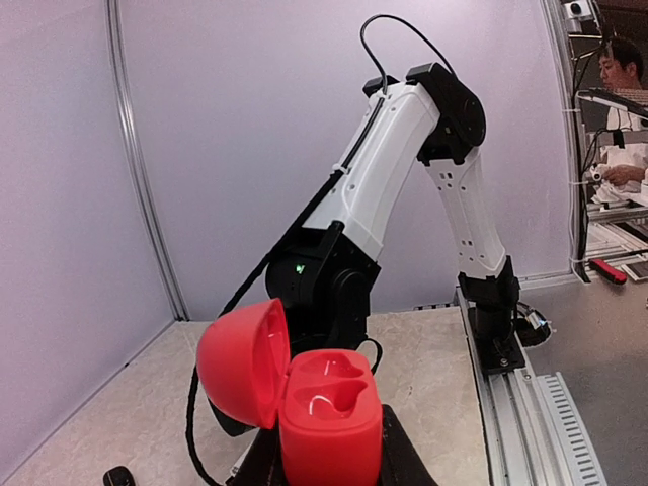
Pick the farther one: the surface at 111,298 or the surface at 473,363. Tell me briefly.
Looks like the surface at 111,298.
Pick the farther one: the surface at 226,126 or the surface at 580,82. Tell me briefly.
Looks like the surface at 226,126.
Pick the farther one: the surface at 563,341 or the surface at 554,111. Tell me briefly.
Looks like the surface at 554,111.
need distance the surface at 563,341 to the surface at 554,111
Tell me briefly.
About 0.457 metres, straight-line.
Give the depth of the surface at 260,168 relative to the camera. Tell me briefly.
Roughly 0.783 metres.
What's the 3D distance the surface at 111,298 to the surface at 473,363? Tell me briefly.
That's roughly 0.766 metres.
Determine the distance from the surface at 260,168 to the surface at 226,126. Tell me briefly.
About 0.130 metres.
